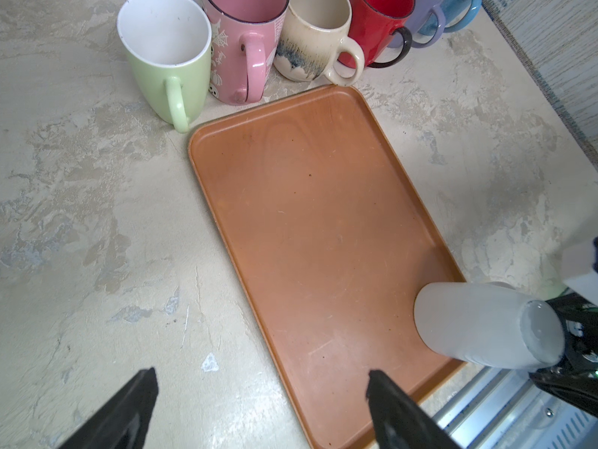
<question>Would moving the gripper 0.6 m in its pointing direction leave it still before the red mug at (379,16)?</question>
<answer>No.</answer>
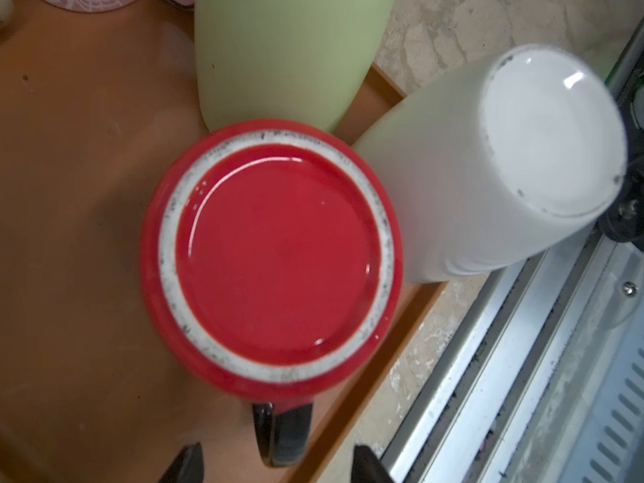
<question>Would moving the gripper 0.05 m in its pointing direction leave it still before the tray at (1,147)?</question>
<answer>Yes.</answer>
